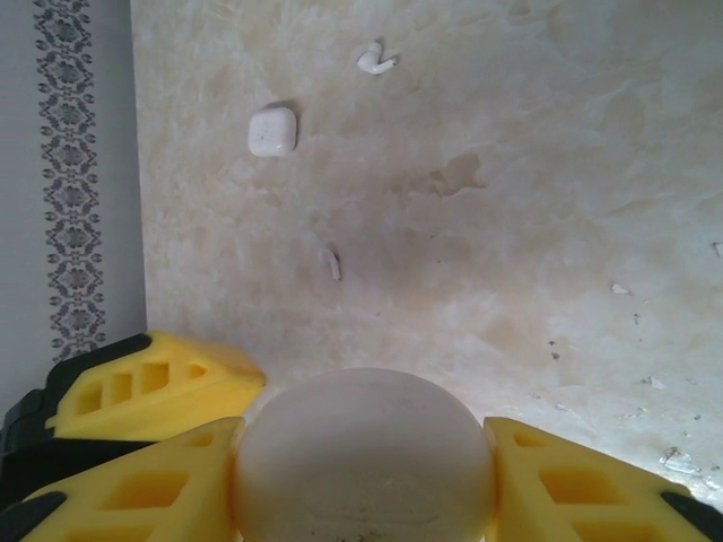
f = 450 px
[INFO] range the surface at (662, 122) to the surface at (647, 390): 0.147 m
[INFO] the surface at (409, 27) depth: 0.336 m
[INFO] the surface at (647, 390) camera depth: 0.246 m
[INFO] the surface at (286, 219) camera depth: 0.439 m
